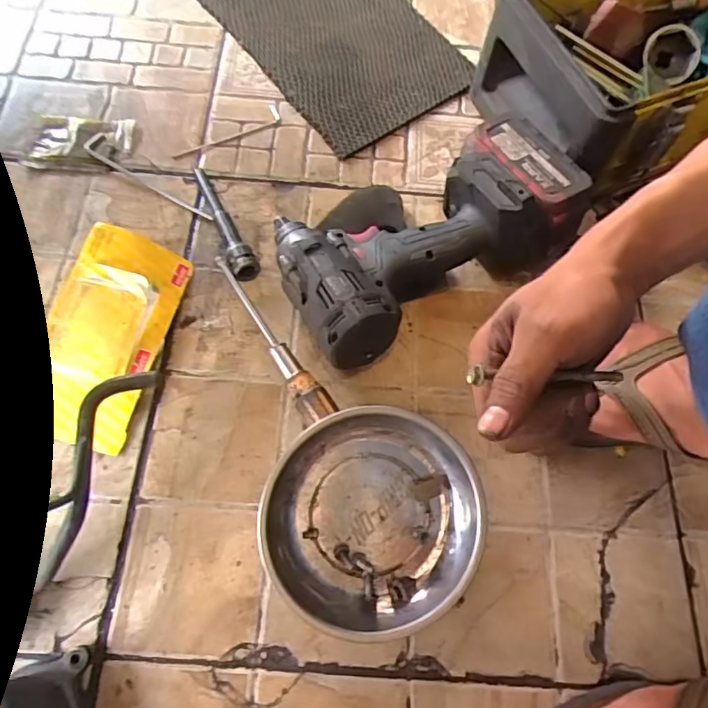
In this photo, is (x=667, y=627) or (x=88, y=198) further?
(x=88, y=198)

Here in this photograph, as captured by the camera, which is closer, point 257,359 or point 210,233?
point 257,359

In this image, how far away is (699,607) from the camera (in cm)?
40.0

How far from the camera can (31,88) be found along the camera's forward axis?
1.799 ft

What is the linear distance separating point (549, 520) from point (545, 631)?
0.075 meters

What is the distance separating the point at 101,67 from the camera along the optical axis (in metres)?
0.572

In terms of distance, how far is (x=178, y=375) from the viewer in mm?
446

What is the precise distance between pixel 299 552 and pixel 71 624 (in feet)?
0.522

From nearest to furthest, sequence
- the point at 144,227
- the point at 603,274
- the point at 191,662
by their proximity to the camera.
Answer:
the point at 603,274, the point at 191,662, the point at 144,227

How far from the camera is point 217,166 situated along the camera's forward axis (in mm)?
534

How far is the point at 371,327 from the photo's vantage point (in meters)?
0.404

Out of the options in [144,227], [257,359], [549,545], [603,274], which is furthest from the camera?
[144,227]

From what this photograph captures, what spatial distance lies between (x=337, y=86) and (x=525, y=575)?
0.482 meters

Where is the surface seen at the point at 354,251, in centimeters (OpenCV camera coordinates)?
(0.0, -8.2, 44.7)

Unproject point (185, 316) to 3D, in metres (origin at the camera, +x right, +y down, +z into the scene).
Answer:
(-0.142, -0.032, 0.471)

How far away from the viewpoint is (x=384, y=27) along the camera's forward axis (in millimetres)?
614

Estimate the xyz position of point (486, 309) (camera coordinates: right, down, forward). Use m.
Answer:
(0.116, -0.039, 0.488)

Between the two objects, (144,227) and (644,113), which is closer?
(644,113)

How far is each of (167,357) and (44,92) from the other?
31.5 cm

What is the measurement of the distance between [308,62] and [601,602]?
1.823 feet

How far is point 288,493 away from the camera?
14.69 inches

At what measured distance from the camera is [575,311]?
0.277 m

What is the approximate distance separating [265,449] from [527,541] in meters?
0.205
